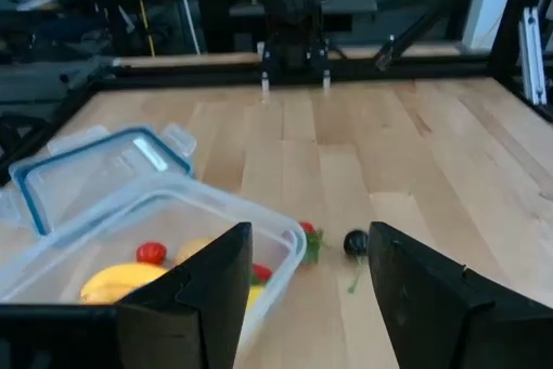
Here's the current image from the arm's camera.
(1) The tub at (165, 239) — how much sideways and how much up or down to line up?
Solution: Left by 12cm, down by 11cm.
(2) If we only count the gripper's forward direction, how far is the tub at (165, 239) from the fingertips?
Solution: 20cm.
